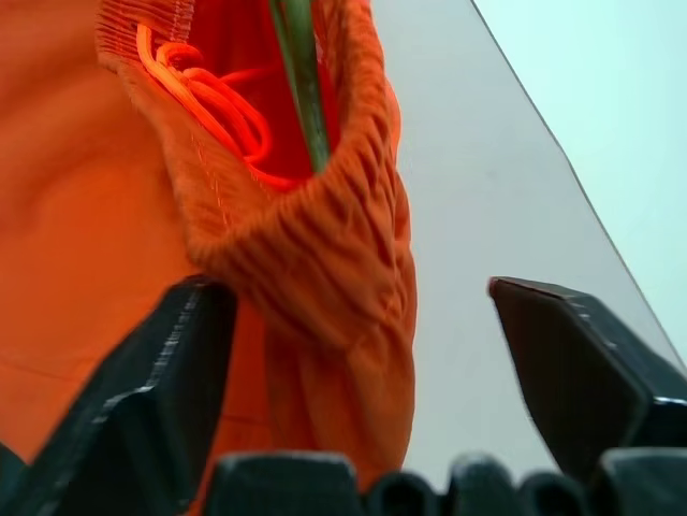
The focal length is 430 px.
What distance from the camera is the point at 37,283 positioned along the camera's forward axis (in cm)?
17.1

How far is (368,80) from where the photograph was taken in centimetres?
8.4

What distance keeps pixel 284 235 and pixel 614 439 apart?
6.1 centimetres

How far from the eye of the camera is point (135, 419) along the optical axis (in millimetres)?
61

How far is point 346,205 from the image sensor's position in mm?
71

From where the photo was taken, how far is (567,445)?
7.5 centimetres

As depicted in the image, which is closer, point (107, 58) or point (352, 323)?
point (352, 323)

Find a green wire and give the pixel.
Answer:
(300, 87)

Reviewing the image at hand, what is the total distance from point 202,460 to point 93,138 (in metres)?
0.16

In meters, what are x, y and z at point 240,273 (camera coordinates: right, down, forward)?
(-0.018, 0.003, 0.077)

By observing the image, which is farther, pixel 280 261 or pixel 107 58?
pixel 107 58

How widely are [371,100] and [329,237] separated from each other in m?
0.03

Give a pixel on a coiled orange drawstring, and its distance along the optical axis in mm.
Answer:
(209, 98), 138 mm

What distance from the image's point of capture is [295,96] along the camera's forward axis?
125mm

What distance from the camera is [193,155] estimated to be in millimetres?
103

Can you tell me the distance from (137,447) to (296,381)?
4.2cm

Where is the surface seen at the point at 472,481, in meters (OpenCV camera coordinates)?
(0.020, 0.033, 0.063)

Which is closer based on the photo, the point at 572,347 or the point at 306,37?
the point at 572,347

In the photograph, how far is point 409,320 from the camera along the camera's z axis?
0.11 metres
